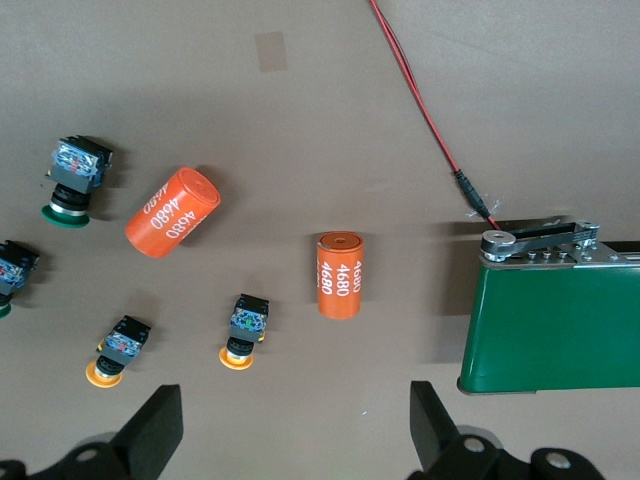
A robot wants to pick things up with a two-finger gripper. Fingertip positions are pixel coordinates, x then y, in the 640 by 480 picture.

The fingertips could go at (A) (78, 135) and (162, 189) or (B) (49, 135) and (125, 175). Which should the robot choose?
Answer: B

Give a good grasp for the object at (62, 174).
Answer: [[45, 164], [111, 192]]

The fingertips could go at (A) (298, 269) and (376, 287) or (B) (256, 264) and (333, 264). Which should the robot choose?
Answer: A

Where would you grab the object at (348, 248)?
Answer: [[307, 270], [369, 270]]

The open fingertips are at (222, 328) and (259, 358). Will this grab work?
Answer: Yes

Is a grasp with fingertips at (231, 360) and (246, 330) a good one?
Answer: No

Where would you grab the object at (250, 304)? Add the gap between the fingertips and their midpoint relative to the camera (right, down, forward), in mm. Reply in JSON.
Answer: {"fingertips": [[222, 320], [268, 333]], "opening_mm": 53, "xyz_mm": [-87, 94, 439]}

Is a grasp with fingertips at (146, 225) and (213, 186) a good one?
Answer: No

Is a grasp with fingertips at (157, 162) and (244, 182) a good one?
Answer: No

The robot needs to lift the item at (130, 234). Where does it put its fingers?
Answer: [[148, 185], [203, 233]]

